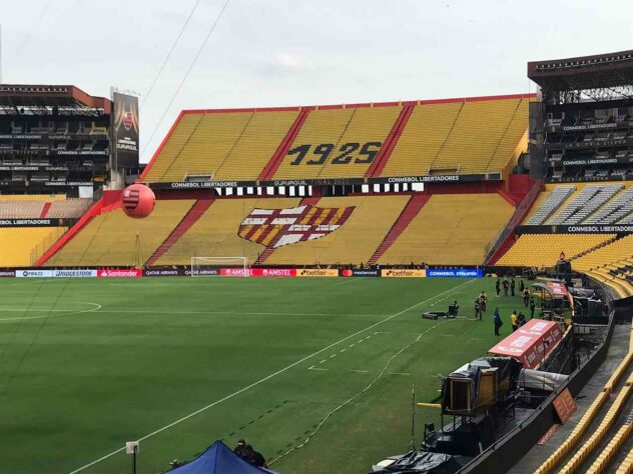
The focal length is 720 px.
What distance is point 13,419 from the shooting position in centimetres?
2023

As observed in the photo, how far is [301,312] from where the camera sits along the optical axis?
43.0 meters

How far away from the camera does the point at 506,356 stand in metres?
20.0

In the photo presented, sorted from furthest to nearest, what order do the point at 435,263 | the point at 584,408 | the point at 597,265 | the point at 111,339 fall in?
the point at 435,263 > the point at 597,265 > the point at 111,339 > the point at 584,408

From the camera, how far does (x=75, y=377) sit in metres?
25.4

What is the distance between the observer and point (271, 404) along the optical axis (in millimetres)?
21312

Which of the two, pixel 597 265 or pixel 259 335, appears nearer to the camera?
pixel 259 335

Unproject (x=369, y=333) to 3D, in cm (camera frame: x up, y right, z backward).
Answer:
(-456, 248, -3419)

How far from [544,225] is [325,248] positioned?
75.5 ft

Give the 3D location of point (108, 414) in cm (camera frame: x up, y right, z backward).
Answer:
(-505, -590, -2056)

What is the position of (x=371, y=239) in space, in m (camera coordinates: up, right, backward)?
(-0.27, 5.99, -79.50)

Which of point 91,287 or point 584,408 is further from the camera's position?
point 91,287

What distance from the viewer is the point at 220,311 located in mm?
44156

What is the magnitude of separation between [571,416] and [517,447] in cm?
377

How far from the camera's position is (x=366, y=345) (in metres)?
31.0

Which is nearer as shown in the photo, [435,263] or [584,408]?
[584,408]

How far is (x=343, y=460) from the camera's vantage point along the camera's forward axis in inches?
638

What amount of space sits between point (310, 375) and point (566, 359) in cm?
881

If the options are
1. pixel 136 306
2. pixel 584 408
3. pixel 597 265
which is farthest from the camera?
pixel 597 265

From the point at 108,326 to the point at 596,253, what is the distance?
42.0 meters

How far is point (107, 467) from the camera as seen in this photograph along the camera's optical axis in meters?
16.2

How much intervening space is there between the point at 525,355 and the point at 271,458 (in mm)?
8115

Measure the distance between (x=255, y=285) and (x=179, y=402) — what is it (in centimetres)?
4137
